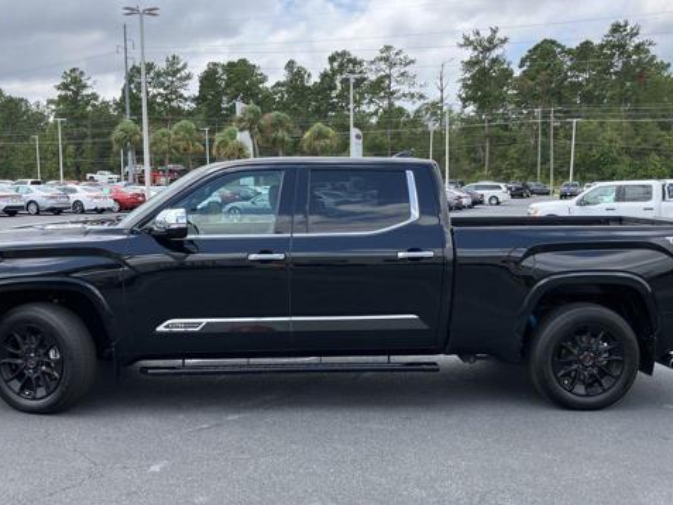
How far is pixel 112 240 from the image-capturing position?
5.35m

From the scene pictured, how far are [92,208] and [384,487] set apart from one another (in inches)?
1489

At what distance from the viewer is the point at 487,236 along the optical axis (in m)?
5.52

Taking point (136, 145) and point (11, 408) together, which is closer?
point (11, 408)

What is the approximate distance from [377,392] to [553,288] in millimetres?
1645

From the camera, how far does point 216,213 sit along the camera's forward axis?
214 inches

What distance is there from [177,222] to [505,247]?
7.80 ft

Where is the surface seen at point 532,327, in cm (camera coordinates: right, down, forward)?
(151, 58, 572)

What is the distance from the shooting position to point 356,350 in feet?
18.1

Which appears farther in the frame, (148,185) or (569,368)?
(148,185)

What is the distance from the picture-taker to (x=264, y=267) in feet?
17.5

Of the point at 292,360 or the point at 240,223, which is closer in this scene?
the point at 240,223

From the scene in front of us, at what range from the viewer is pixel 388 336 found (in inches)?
215

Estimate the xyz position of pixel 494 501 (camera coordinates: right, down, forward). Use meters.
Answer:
(0.85, 1.34, 3.99)

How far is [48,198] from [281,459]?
1423 inches

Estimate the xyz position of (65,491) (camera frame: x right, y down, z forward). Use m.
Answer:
(-1.51, 1.33, 4.09)

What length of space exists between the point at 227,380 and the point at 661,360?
11.6 ft

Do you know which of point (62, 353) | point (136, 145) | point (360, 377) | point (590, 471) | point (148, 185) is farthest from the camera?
point (136, 145)

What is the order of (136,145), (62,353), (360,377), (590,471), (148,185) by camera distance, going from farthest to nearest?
1. (136,145)
2. (148,185)
3. (360,377)
4. (62,353)
5. (590,471)

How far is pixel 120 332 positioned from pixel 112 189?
38.6 meters

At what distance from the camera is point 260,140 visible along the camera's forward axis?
2467 inches

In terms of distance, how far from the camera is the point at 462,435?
5054 millimetres

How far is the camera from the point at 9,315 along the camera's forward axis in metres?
5.38
